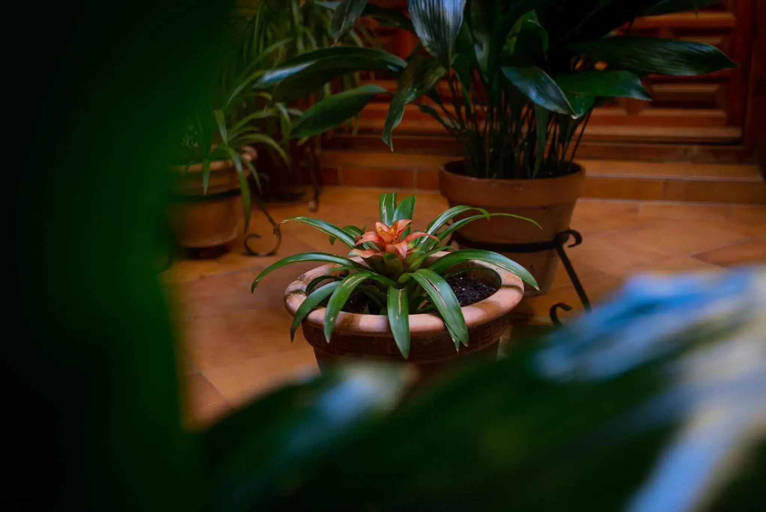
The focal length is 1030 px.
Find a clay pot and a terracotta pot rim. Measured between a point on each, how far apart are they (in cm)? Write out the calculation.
Clay pot: at (420, 326), depth ≈ 131.4 cm
Terracotta pot rim: at (417, 321), depth ≈ 132.1 cm
Difference in the image plane ≈ 0.7 cm
Depth difference = 132.1 - 131.4 = 0.7 cm
Straight-line distance = √(difference in the image plane² + depth difference²) = √(0.7² + 0.7²) = 1.0 cm
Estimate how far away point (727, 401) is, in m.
0.578
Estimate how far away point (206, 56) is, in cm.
56.8
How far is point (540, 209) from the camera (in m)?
1.742
